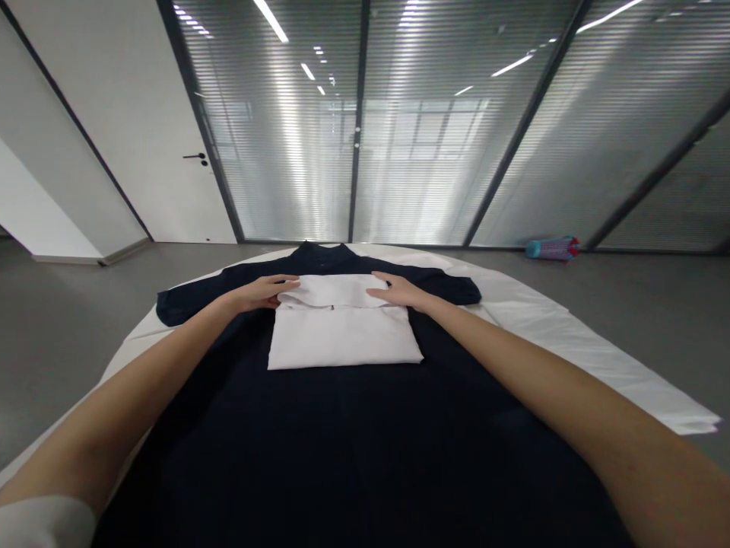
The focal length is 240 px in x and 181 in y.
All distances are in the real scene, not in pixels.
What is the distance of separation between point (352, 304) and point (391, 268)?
7.92 inches

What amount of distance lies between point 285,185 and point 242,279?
370.2 centimetres

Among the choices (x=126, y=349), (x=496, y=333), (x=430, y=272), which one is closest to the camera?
(x=496, y=333)

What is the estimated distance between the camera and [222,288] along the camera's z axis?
49.9 cm

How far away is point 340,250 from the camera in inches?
26.14

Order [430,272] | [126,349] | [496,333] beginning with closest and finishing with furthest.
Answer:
1. [496,333]
2. [126,349]
3. [430,272]

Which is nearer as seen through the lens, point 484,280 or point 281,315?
point 281,315

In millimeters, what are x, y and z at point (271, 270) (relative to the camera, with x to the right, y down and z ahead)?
(-230, -12, 562)

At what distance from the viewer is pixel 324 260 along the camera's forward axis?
2.022 feet

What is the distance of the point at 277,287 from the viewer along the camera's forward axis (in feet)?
1.326

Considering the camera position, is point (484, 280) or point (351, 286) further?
point (484, 280)

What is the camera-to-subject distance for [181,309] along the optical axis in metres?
0.431

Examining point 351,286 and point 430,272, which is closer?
point 351,286

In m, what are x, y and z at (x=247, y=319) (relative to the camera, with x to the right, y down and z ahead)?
(-0.207, 0.106, 0.398)

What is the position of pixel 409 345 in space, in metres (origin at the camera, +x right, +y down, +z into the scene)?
(0.064, 0.139, 0.366)

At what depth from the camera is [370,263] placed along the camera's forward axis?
0.621m

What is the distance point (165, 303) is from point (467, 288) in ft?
2.092

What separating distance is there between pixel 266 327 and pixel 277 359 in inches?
3.45

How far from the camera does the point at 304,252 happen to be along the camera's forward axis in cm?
64.3

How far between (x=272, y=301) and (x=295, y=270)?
0.494ft

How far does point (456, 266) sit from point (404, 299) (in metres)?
0.286

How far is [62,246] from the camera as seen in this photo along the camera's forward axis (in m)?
1.710

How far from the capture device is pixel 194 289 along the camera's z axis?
18.95 inches
